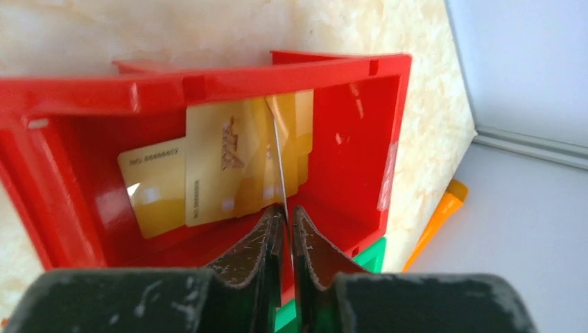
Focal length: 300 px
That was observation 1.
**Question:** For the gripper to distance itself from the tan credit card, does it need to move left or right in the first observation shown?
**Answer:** right

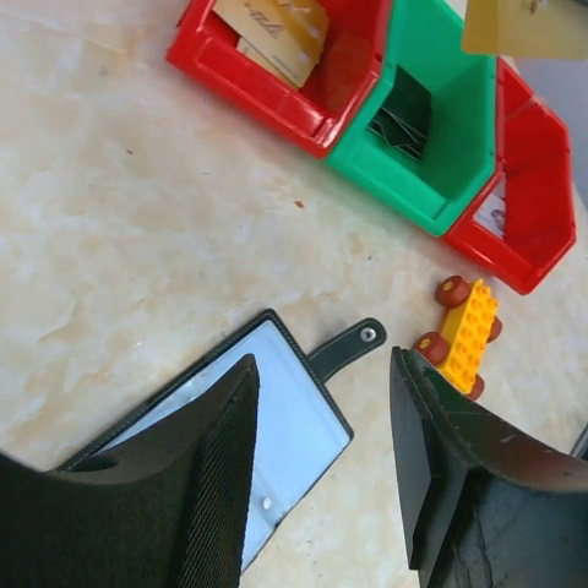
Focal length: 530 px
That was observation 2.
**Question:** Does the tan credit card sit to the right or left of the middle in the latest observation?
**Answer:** right

